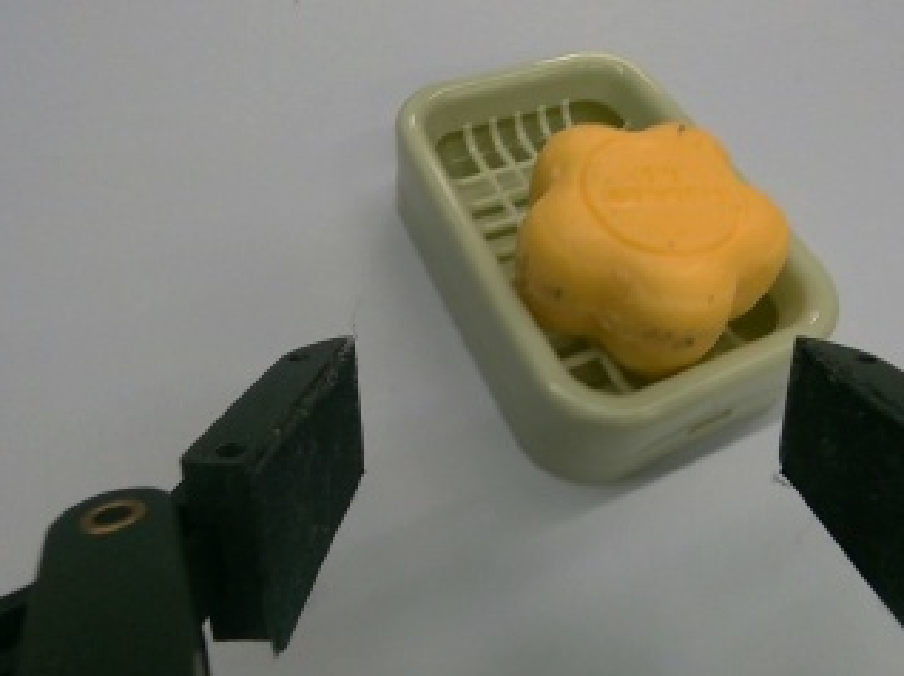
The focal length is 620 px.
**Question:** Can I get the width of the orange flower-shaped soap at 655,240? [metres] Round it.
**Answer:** ~0.06 m.

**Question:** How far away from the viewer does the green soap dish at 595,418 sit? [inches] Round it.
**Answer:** ~5 in.

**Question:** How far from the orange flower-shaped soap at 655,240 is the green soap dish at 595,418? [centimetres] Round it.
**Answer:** ~4 cm.

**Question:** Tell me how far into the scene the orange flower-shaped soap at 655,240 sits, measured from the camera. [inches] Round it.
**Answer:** ~5 in.

